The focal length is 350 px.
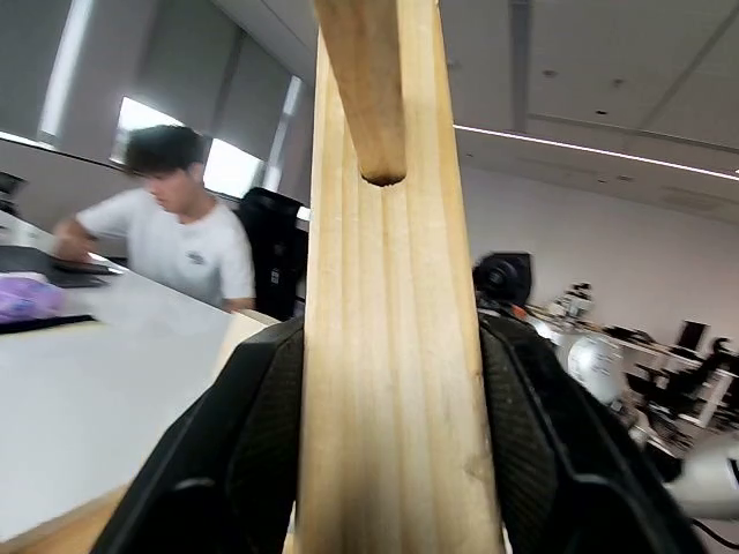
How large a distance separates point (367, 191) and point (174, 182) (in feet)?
3.553

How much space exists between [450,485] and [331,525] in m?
0.025

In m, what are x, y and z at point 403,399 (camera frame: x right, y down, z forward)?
(0.005, 0.021, 0.075)

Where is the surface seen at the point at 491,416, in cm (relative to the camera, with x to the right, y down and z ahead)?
(2.3, 2.4, 7.3)

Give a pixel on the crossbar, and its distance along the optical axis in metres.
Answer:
(364, 81), 0.065 metres

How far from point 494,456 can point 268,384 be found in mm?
47

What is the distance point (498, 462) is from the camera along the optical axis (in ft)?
0.229

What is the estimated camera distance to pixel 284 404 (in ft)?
0.225

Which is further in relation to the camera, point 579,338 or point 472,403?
point 579,338

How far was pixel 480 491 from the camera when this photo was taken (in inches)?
2.70

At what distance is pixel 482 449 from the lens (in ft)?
0.231

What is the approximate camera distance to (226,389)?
0.199ft

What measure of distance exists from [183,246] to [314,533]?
1225mm

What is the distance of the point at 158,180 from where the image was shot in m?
0.948

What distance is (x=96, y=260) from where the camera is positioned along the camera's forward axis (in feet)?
3.222

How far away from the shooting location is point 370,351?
0.079 metres

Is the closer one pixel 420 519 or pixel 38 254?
pixel 420 519

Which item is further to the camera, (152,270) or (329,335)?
(152,270)
